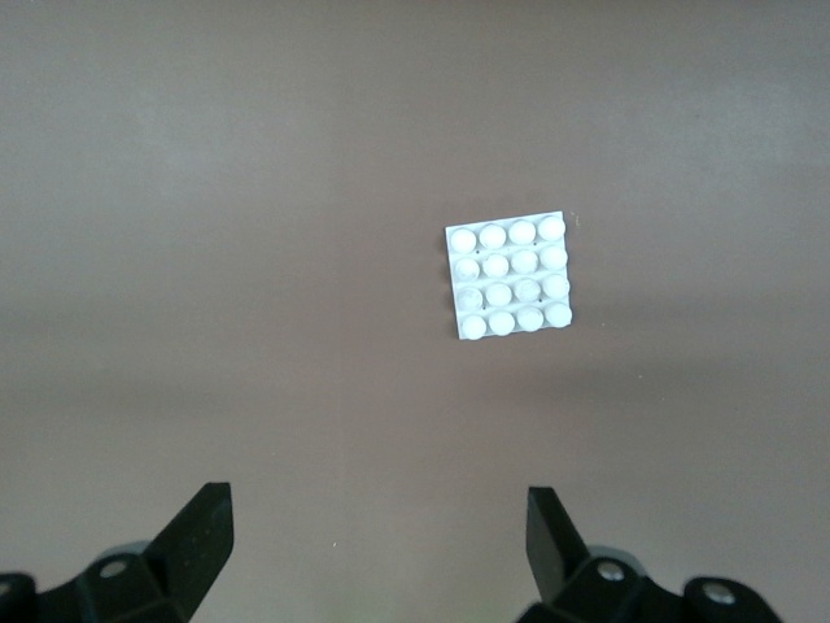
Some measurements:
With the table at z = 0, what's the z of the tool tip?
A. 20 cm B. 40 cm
B
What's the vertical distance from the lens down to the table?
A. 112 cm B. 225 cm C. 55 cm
C
